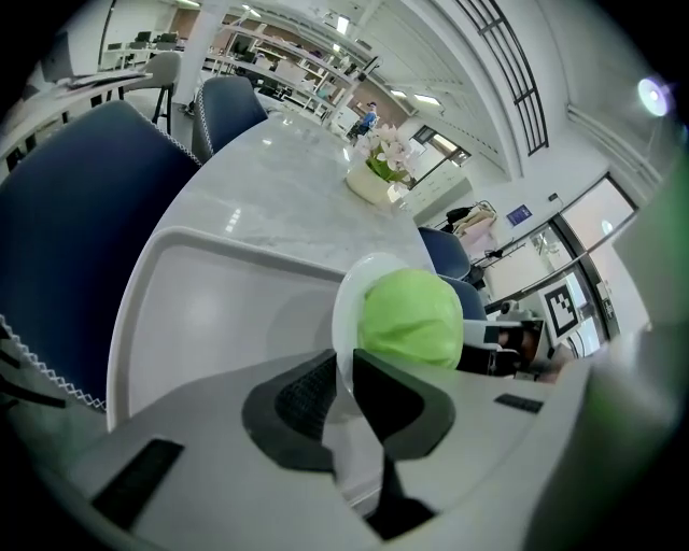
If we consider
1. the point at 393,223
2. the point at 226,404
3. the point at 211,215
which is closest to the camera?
the point at 226,404

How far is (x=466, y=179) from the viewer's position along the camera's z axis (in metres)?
2.688

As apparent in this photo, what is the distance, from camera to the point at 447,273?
2.356 feet

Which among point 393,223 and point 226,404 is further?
point 393,223

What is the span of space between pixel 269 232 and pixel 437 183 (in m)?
4.335

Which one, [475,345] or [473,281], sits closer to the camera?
[475,345]

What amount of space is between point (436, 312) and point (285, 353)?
0.139 meters

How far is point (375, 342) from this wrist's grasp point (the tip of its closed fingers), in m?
0.018

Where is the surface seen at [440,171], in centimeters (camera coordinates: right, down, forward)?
(239.1, -241.0, 322.3)

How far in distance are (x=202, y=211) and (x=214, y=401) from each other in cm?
20.9

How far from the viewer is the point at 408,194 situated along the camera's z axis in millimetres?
3935

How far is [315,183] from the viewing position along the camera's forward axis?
0.343 metres

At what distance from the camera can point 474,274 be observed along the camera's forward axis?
2511 mm

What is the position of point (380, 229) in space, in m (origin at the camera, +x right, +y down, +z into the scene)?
(0.103, -0.111, 0.420)

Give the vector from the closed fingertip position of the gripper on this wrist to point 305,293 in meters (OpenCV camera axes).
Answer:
(-0.051, -0.027, 0.077)

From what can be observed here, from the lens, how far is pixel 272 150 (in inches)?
12.29

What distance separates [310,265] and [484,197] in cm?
423.9

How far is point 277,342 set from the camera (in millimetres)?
145

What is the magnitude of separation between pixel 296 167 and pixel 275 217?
188mm

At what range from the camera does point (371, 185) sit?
16.37 inches

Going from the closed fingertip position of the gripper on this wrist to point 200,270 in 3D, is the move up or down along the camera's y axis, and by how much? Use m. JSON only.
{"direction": "up", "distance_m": 0.054}

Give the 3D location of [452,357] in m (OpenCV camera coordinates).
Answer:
(0.088, 0.069, 0.106)

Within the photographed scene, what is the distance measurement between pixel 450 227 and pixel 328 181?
11.196 feet

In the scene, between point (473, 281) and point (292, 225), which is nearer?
point (292, 225)

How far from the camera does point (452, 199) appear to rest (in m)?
3.146

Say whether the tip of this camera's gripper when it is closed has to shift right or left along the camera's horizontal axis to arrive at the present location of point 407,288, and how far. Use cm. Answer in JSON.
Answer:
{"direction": "right", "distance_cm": 4.2}

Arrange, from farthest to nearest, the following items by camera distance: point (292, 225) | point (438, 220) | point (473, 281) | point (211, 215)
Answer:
point (438, 220)
point (473, 281)
point (292, 225)
point (211, 215)
